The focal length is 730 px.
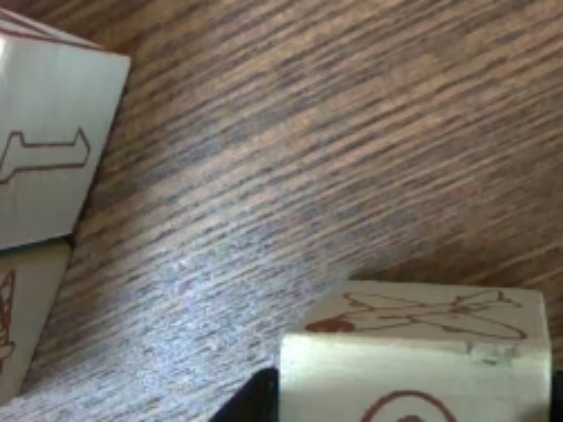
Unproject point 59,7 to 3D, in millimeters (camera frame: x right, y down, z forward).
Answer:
(-36, -34, 125)

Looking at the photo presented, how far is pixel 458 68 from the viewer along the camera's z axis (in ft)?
0.349

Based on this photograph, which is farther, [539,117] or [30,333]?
[30,333]

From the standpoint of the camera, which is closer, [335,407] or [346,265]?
[335,407]

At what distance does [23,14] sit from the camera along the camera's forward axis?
0.417ft

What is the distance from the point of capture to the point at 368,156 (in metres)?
0.113

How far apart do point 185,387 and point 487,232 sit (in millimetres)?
56

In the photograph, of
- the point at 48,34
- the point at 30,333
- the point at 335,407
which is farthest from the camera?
the point at 30,333

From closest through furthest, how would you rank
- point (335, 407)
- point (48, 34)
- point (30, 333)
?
point (335, 407)
point (48, 34)
point (30, 333)

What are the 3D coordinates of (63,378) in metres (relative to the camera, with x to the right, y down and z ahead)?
(-0.035, 0.028, 0.134)

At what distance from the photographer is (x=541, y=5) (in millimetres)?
100

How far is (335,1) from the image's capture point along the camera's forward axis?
0.111 meters

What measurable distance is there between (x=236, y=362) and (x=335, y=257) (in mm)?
24

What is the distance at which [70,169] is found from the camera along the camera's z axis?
0.118 meters

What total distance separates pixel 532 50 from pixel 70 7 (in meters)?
0.075

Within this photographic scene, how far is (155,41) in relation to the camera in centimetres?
12.0

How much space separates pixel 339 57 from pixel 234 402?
5.4cm

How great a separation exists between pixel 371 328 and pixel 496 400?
0.017 meters

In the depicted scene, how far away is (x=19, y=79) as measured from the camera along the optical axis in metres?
0.099

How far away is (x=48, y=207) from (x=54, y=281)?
1.7cm

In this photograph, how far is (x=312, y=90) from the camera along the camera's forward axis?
0.375 ft

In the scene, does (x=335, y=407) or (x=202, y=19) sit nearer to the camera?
(x=335, y=407)

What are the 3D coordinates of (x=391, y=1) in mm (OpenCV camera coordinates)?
(17, -32, 108)
